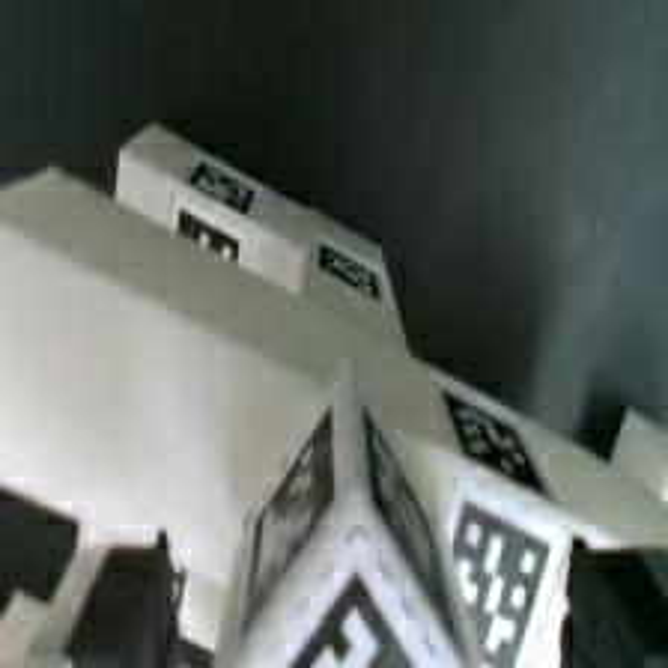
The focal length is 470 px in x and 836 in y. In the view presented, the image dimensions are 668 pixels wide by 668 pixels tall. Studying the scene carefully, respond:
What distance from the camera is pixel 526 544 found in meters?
0.096

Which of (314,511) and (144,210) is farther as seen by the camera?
(144,210)

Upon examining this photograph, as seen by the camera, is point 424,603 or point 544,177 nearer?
point 424,603

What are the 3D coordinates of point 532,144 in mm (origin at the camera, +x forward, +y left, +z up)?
(182, -74, 40)

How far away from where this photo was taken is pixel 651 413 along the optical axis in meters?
0.202

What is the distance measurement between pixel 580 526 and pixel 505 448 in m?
0.017

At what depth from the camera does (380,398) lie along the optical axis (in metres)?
0.097

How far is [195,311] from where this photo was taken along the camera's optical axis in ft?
0.295

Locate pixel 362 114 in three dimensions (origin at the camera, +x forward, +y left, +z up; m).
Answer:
(0.178, -0.009, 0.046)

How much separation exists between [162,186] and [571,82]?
0.149m

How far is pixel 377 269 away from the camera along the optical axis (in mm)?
166

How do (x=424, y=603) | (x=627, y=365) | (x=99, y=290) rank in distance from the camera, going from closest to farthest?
(x=424, y=603)
(x=99, y=290)
(x=627, y=365)

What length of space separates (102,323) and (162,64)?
10.5cm

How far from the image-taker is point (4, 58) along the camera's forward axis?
0.171m

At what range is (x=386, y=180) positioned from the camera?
183mm

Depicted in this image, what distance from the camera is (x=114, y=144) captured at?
0.178 m

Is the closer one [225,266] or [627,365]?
[225,266]

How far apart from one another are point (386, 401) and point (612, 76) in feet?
0.453

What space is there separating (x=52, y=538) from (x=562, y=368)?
22.2cm

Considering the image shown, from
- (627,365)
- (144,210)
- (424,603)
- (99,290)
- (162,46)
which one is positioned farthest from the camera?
(627,365)

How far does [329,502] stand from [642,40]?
175mm

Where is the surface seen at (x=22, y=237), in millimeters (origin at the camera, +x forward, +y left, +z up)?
(84, 56, 9)

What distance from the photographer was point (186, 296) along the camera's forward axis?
9.2 centimetres
